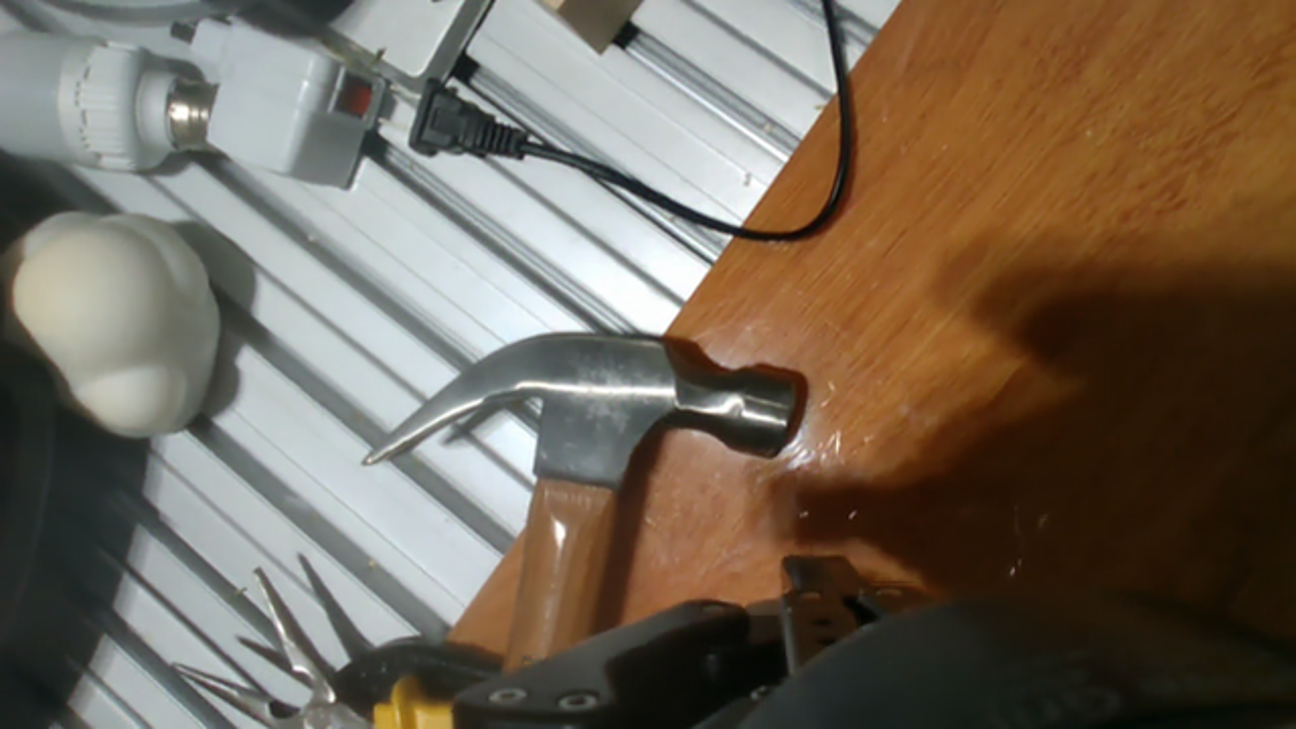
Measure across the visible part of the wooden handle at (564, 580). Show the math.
True size ≈ 2.6 cm
Opposite edges: (522, 572), (600, 587)
Size in the image = √((600 − 522)² + (587 − 572)²) = 79 px
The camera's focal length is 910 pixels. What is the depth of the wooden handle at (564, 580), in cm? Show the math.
Distance = focal length × true size / size in the image = 910 × 2.6 / 79 = 29.9 cm
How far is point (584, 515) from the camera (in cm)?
29.6
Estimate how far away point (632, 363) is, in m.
0.291
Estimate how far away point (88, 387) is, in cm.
32.7
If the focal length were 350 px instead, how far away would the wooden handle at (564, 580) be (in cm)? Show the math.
Distance = focal length × true size / size in the image = 350 × 2.6 / 79 = 11.5 cm
